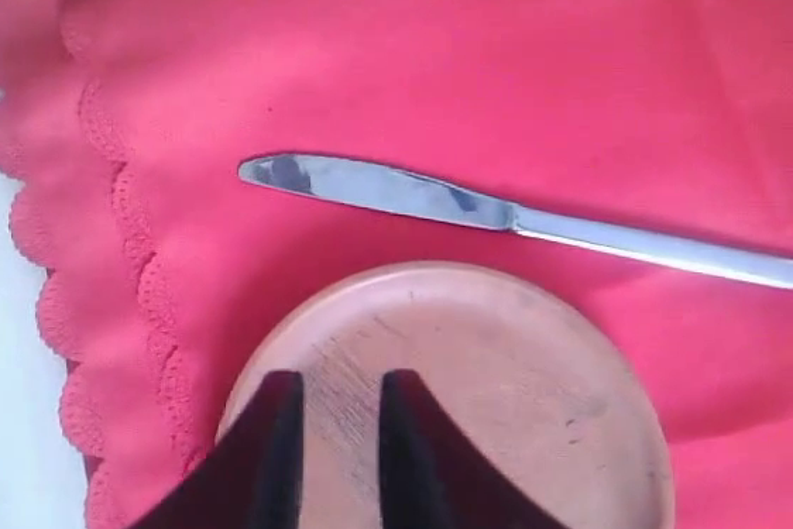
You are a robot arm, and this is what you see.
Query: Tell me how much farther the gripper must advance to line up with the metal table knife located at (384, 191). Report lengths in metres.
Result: ~0.144 metres
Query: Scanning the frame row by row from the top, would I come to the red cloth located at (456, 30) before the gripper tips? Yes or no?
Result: yes
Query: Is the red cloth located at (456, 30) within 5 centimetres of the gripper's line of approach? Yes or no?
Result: no
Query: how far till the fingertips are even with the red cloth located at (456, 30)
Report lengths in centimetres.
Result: ~17.6 centimetres
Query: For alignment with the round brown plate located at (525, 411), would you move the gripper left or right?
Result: right
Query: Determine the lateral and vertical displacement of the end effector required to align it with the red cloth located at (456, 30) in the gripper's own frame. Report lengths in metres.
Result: right: 0.046 metres, then up: 0.051 metres
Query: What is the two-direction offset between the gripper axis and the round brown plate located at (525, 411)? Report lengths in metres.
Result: right: 0.060 metres, then down: 0.062 metres
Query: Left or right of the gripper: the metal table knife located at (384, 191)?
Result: right
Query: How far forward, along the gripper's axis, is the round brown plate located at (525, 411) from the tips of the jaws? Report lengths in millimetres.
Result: ~91 millimetres
